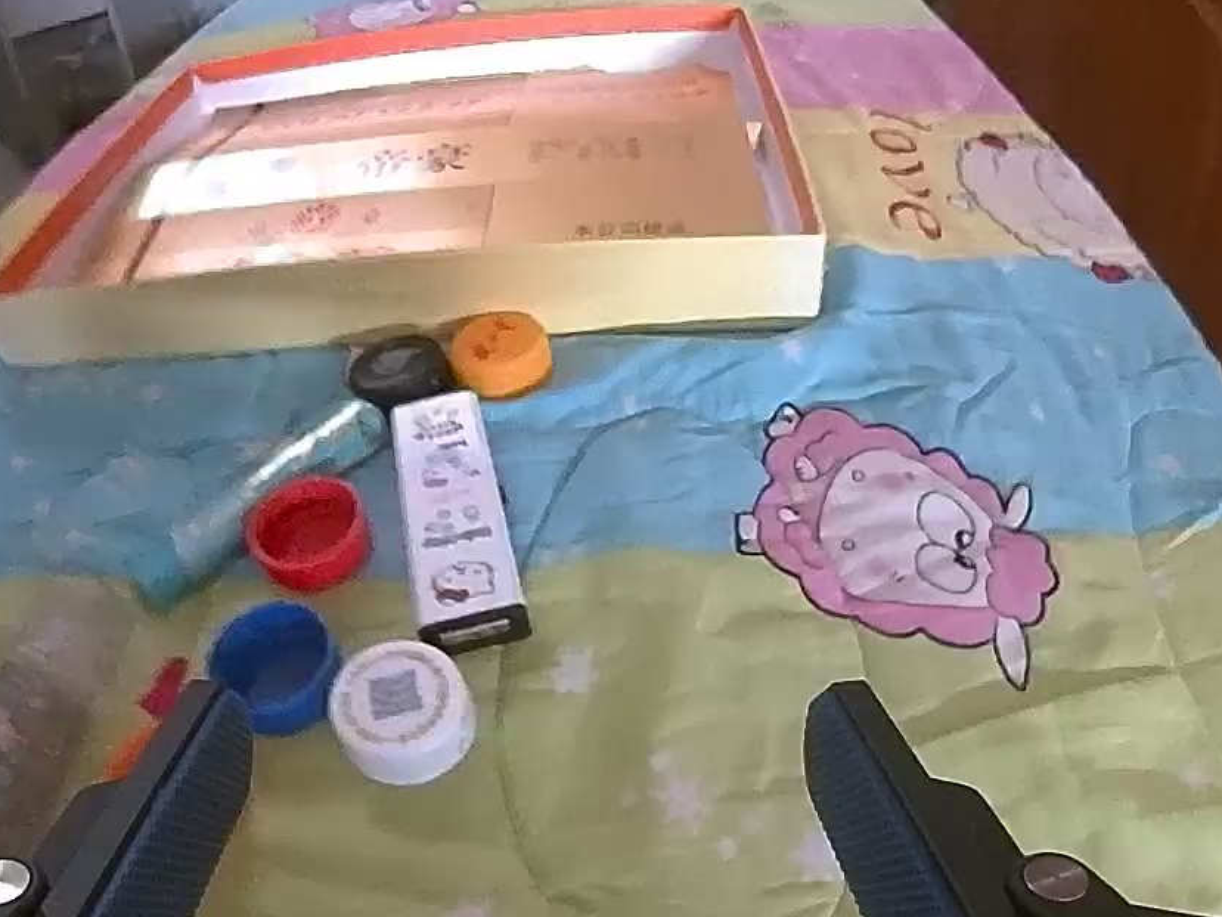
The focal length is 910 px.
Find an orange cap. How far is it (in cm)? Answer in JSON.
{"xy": [498, 350], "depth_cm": 26.4}
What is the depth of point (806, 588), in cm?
20.5
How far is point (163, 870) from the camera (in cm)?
8.3
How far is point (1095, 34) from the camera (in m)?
0.665
